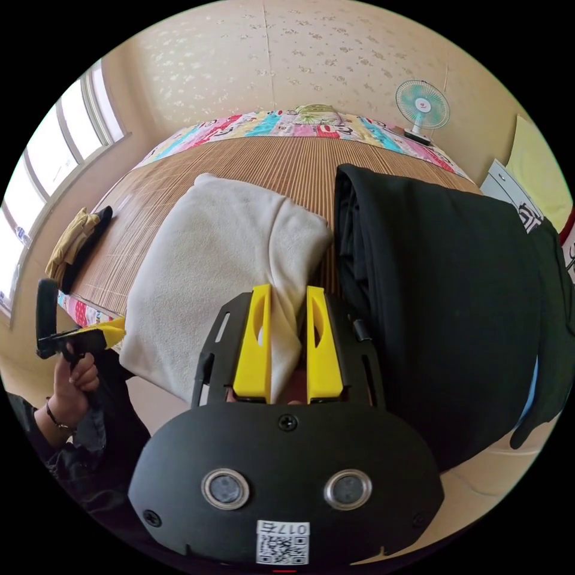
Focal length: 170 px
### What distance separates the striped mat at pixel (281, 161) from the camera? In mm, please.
About 384 millimeters.

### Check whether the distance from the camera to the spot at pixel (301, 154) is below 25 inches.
Yes

